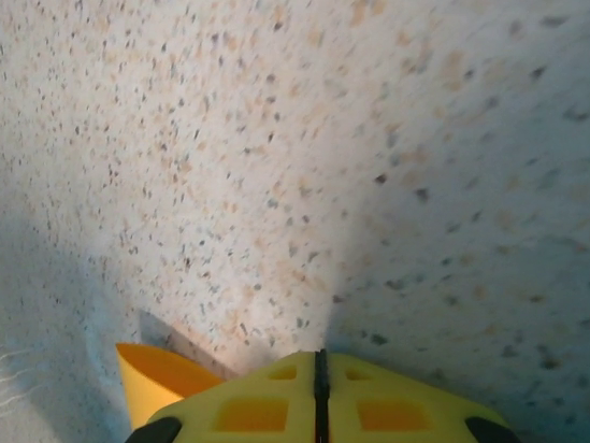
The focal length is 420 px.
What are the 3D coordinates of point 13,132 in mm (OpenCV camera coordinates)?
(-139, -44, 212)

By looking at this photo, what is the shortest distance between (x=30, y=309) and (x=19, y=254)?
3.2 cm

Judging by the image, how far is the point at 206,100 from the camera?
0.349 ft

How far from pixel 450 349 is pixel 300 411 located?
0.095ft

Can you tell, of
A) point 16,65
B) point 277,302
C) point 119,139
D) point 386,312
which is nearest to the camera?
point 386,312

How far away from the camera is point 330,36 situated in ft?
0.257

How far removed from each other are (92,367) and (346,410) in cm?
17.1

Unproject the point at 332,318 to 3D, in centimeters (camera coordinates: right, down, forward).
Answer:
(0.8, 2.1, 9.1)

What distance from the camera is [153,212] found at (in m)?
0.134

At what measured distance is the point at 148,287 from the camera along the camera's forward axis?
14.6 centimetres

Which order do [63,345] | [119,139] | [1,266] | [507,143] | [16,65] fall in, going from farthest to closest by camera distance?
[1,266], [63,345], [16,65], [119,139], [507,143]

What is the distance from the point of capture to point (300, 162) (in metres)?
0.089

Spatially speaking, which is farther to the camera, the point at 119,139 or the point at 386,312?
the point at 119,139

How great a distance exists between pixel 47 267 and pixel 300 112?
0.183m

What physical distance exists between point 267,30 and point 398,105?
35 mm

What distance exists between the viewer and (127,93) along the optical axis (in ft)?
0.431

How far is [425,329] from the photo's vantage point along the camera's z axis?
0.076 meters

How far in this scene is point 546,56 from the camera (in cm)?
5.6

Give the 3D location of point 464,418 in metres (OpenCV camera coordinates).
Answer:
(0.025, 0.029, 0.061)

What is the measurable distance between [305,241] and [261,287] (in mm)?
21

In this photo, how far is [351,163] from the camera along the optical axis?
0.264ft

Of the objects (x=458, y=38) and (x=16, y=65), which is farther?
(x=16, y=65)

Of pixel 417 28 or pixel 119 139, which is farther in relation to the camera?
pixel 119 139
